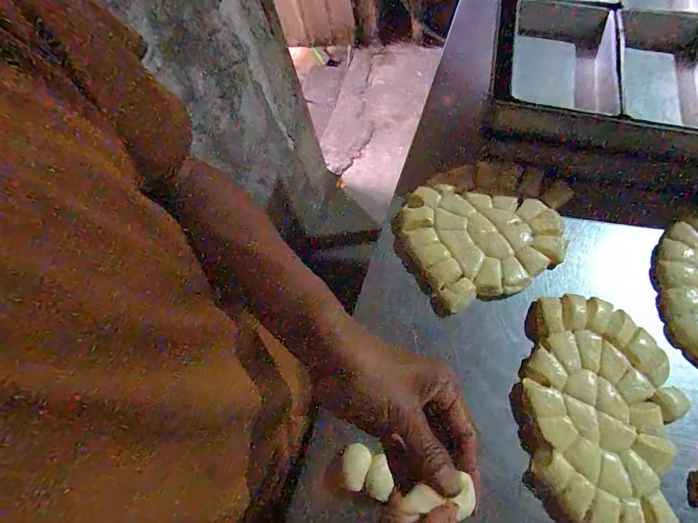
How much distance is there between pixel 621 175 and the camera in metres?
0.512

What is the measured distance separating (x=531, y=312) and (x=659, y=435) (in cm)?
18.2

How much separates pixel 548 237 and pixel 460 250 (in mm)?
119

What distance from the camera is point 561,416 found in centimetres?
41.7

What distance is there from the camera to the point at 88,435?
343 mm

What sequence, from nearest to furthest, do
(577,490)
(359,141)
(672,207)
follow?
(577,490)
(672,207)
(359,141)

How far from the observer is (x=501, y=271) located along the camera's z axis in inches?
19.39

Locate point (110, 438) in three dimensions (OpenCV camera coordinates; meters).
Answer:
(-0.189, 0.143, 0.347)

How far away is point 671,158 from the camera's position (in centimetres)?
46.9

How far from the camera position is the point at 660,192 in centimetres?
50.6

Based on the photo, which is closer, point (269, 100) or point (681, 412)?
point (681, 412)

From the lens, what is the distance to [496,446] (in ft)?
1.403

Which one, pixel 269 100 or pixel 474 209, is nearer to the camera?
pixel 474 209

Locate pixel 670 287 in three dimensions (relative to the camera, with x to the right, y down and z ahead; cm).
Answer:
(40.8, 3.3, 45.6)

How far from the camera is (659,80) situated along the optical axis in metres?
0.543

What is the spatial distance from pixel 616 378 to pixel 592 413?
0.051 metres

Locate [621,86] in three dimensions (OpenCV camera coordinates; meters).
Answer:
(0.433, -0.278, 0.582)

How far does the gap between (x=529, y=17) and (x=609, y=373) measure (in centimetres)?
55.1

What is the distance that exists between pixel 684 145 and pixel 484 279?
0.301m

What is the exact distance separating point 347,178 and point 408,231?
1.254 meters

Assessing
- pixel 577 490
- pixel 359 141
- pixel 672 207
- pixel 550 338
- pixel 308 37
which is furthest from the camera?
pixel 308 37

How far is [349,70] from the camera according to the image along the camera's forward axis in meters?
1.947

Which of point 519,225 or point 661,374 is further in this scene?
point 519,225
